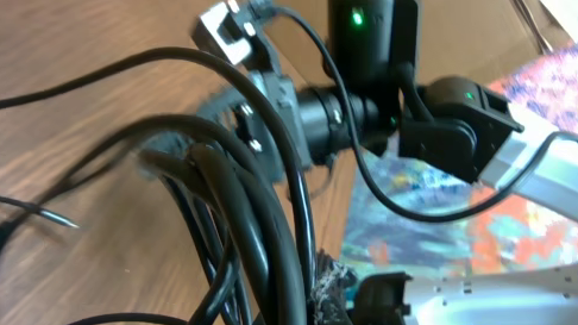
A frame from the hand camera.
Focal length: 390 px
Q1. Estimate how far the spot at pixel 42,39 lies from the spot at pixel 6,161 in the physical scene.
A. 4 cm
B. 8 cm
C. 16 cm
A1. C. 16 cm

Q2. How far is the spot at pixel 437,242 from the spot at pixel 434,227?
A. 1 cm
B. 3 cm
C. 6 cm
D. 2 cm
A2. C. 6 cm

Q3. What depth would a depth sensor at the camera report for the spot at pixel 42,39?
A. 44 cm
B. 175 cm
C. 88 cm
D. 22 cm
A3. A. 44 cm

